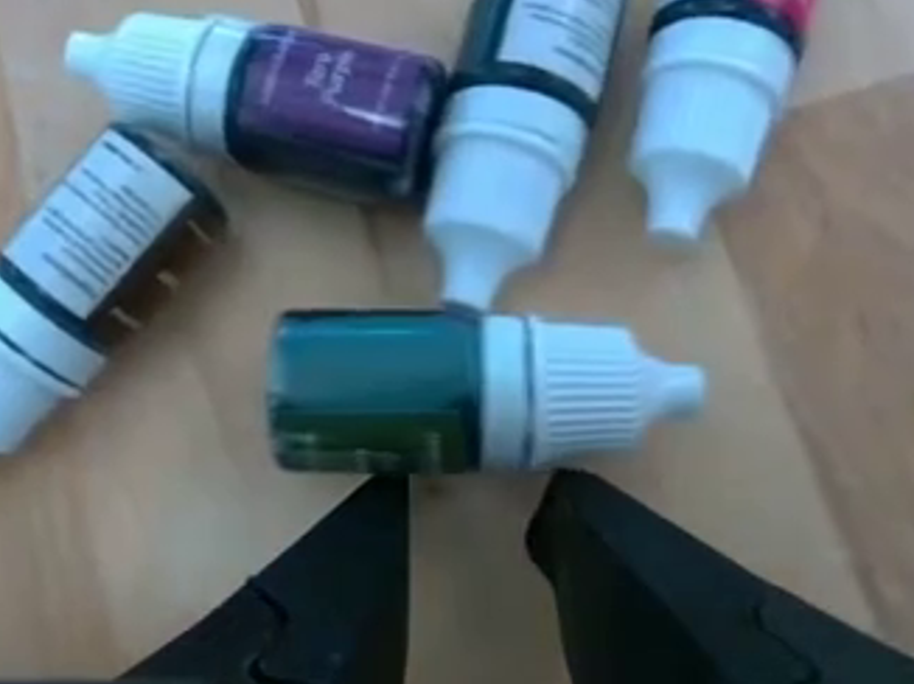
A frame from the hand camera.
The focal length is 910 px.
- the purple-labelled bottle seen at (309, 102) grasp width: 1.6 cm
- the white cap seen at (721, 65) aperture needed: 1.5 cm
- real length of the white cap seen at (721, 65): 2.6 cm
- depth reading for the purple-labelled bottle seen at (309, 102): 10.4 cm
